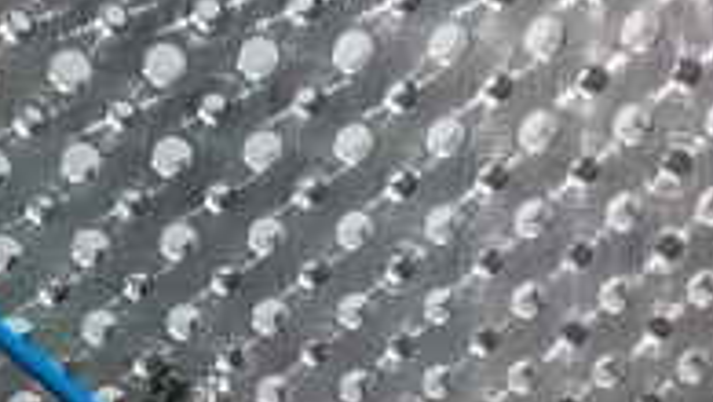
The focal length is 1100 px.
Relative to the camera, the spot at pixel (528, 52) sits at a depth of 24.3 centimetres.
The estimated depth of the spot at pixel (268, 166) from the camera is 24.2 centimetres.
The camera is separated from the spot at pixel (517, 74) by 24.4 centimetres.
